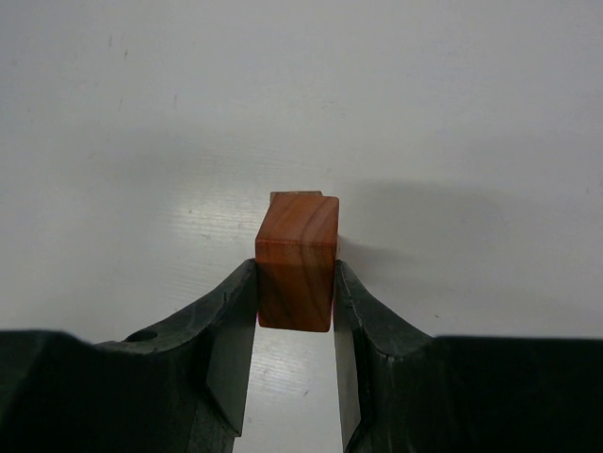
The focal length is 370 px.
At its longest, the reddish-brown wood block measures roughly 6 cm.
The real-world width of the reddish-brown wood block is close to 3 cm.
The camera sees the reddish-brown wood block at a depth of 13 cm.
